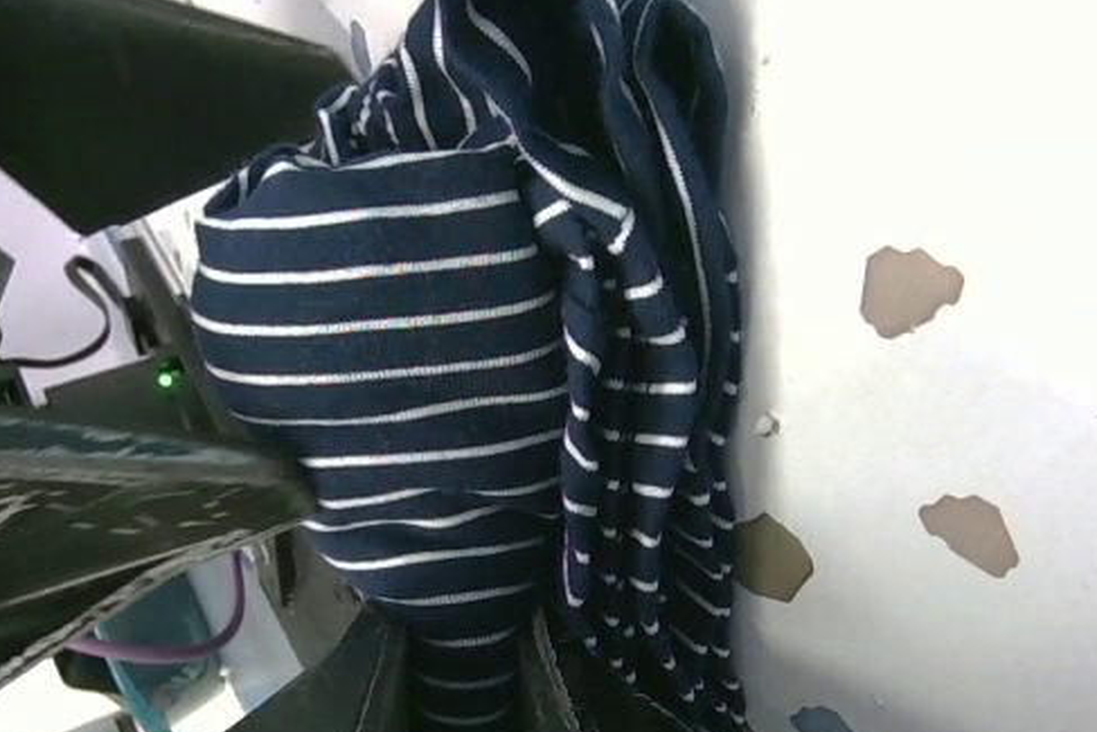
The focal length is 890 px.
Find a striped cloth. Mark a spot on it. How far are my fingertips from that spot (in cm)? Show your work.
Where the fingertips would meet: at (469, 598), depth ≈ 14.9 cm
Striped cloth: at (467, 298), depth ≈ 10.3 cm
Ahead = object depth − fingertip depth = 10.3 − 14.9 = -4.6 cm
Right of the fingertips ≈ 0.0 cm
Down from the fingertips ≈ -4.0 cm
Straight-line distance = √(ahead² + right² + down²) = √((-4.6)² + 0.0² + (-4.0)²) = 6.1 cm
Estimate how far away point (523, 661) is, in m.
0.115
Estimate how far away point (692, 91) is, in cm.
9.3
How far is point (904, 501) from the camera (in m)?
0.092
